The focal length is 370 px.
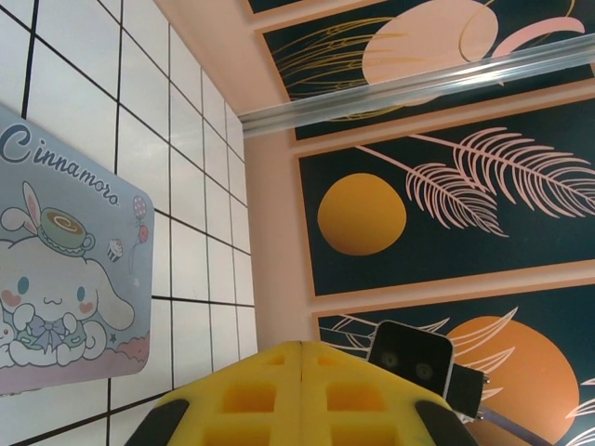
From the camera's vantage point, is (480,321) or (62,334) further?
(480,321)

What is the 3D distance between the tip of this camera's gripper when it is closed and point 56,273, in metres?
0.157

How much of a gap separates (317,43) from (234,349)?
549 millimetres

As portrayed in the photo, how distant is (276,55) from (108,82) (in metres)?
0.380

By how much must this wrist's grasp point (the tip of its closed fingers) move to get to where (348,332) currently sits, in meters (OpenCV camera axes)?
(0.100, 0.173, 0.617)

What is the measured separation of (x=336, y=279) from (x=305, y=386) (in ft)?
2.234

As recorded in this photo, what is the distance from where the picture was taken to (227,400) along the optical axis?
7.1 centimetres

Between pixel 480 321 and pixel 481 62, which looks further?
pixel 481 62

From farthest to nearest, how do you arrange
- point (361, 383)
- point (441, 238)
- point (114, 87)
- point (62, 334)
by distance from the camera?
1. point (441, 238)
2. point (114, 87)
3. point (62, 334)
4. point (361, 383)

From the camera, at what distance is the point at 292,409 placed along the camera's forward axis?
0.202 feet

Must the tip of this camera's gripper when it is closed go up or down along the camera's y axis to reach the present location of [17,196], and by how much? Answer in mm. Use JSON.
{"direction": "up", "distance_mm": 48}

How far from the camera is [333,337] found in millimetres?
713

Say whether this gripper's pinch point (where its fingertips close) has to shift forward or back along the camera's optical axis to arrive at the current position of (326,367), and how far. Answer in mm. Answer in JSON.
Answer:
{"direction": "back", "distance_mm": 17}

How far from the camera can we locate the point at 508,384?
2.066 feet

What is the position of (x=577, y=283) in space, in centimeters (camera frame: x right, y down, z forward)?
(49.9, 10.4, 64.3)

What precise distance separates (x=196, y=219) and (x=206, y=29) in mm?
318

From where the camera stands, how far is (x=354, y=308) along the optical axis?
0.719 m

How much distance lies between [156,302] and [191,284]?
8.4 cm

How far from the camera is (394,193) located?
758mm

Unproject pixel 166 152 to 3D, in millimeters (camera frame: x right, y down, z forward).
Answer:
(-165, -93, 470)

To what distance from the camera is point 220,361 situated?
525 millimetres

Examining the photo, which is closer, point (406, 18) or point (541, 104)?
point (406, 18)

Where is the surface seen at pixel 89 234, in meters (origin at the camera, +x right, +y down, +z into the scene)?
(-0.121, 0.006, 0.215)

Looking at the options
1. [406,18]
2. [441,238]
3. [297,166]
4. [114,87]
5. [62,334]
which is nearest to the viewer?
[62,334]

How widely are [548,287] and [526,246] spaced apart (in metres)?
0.080

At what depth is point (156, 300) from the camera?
39.7 cm

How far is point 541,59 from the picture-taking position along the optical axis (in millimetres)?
734
